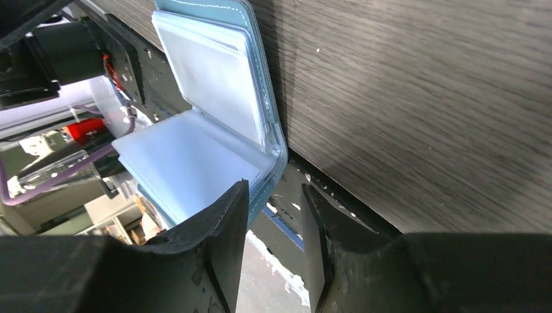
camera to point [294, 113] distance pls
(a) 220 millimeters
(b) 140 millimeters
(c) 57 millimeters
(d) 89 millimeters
b
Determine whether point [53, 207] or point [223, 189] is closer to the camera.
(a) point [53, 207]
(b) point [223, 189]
b
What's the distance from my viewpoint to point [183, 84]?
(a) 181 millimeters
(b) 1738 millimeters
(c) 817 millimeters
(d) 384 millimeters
a
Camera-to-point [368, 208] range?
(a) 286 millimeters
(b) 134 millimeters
b
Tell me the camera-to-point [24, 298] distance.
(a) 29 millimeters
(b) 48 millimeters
a
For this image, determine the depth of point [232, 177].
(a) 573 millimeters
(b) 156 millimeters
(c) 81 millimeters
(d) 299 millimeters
b
